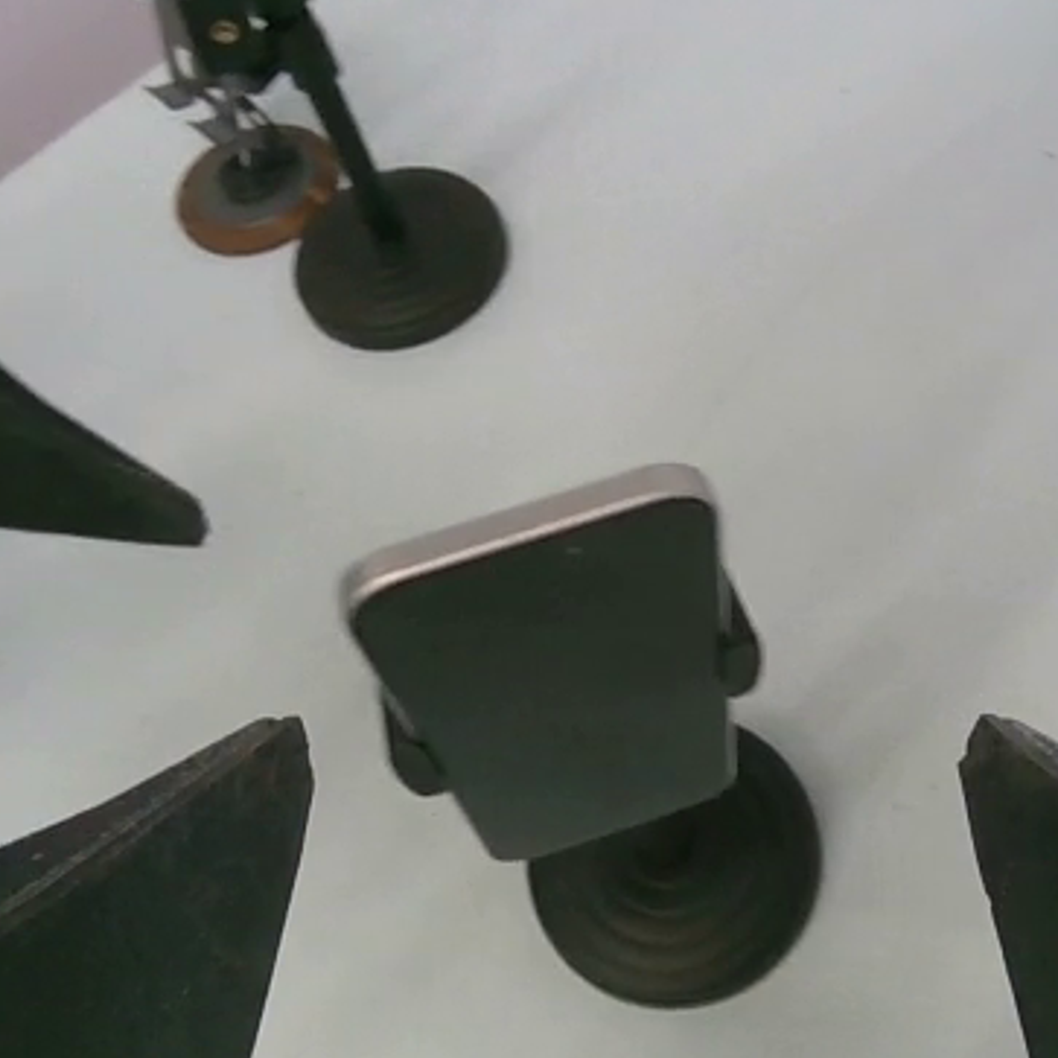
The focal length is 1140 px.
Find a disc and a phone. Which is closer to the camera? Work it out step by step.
Disc: at (677, 910), depth ≈ 41.5 cm
Phone: at (543, 639), depth ≈ 22.0 cm
Depths: 22.0 < 41.5
Closer to the camera: phone
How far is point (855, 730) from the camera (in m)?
0.451
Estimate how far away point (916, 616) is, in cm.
46.8
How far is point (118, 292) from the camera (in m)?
0.613
